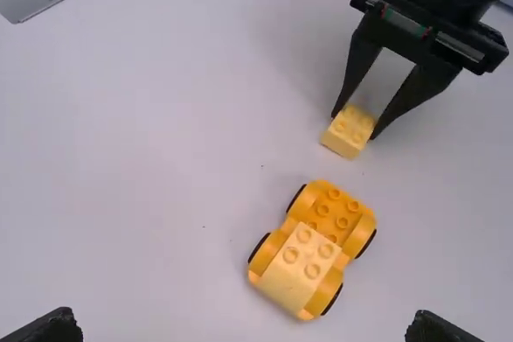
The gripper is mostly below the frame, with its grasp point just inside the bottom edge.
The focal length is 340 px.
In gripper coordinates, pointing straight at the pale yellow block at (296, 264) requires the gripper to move down.
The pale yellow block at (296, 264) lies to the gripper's right.
